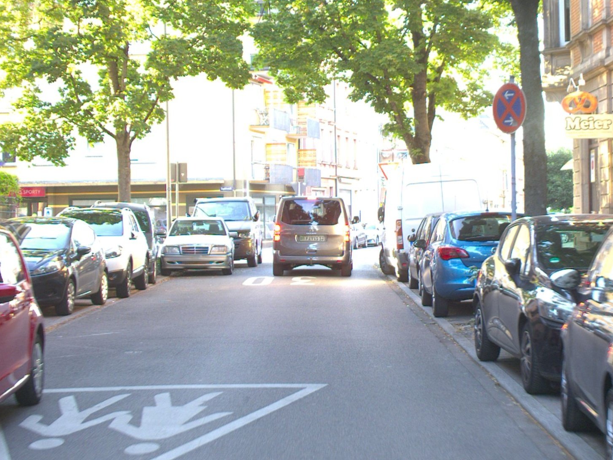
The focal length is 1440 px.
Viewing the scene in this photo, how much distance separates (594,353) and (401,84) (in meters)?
27.2

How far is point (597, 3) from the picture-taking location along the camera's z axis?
34.0 metres

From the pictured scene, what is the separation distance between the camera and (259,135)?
236 feet

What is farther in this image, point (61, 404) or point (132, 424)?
point (61, 404)

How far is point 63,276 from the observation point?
21.4m

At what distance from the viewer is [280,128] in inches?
2857

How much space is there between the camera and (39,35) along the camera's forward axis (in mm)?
39779

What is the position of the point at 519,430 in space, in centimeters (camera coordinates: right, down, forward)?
(151, 141, 1020)

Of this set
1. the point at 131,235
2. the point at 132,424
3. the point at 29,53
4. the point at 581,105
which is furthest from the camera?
the point at 29,53

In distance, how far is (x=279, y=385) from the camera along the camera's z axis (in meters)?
12.7

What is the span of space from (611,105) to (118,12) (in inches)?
443

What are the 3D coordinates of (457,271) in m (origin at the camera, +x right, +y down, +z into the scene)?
(2.06, 0.55, 19.64)

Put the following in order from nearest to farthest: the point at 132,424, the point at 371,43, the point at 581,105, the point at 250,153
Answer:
the point at 132,424 → the point at 581,105 → the point at 371,43 → the point at 250,153

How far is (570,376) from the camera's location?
31.9 feet

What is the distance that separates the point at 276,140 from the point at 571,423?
66.3m

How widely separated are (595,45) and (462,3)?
3.66 meters

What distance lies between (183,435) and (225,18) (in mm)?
25330

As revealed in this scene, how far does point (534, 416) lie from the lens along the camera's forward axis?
10.9 m

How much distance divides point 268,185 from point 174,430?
63.9 m

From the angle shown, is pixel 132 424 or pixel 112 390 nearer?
pixel 132 424

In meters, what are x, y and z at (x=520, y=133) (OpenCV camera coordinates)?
(2.48, -1.11, 16.68)

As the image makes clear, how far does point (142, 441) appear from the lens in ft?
31.7

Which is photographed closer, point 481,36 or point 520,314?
point 520,314
